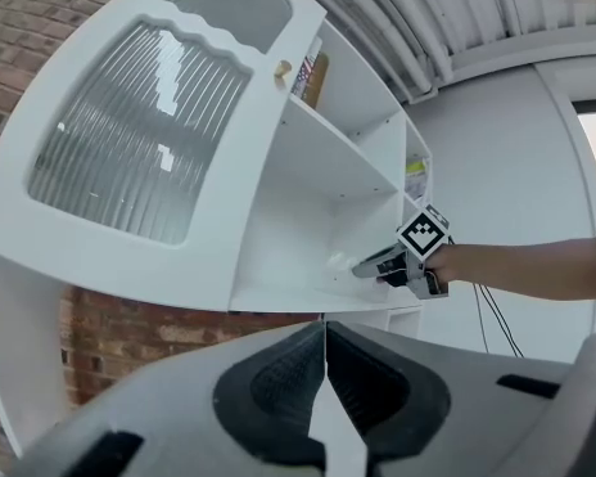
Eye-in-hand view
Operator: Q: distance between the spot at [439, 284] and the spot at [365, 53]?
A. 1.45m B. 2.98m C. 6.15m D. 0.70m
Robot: A. 1.45m
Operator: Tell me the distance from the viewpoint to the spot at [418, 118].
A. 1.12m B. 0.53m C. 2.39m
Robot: A. 1.12m
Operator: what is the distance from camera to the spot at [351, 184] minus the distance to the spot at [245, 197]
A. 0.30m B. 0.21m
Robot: A. 0.30m
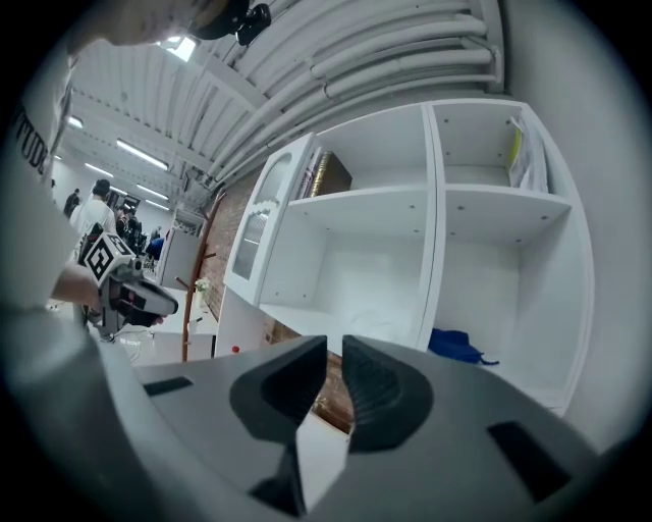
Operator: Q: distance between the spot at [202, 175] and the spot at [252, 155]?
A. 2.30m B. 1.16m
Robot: A. 2.30m
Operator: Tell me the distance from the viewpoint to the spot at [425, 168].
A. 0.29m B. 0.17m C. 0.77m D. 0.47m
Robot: D. 0.47m
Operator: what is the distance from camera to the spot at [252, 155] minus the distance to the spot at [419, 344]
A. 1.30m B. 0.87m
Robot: A. 1.30m
